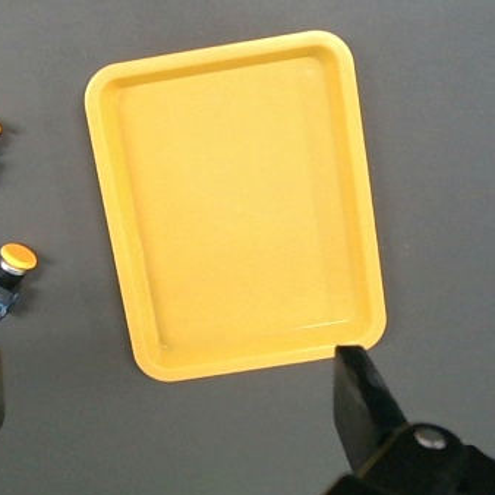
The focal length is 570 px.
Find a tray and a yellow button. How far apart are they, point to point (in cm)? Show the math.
Tray: pixel (230, 153), depth ≈ 58.9 cm
Yellow button: pixel (16, 255), depth ≈ 58.9 cm
Offset across the image ≈ 24.6 cm
Depth offset = 58.9 − 58.9 = 0.0 cm
Total distance = √(offset across the image² + depth offset²) = √(24.6² + 0.0²) = 24.6 cm
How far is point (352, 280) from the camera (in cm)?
60.5
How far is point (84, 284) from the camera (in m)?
0.615
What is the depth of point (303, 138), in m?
0.586
